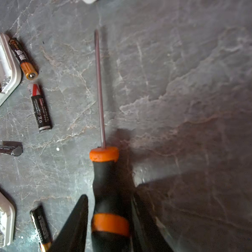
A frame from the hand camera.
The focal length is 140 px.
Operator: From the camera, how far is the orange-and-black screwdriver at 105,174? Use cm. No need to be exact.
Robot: 9 cm
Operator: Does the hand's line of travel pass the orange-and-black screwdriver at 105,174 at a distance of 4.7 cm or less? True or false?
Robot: true
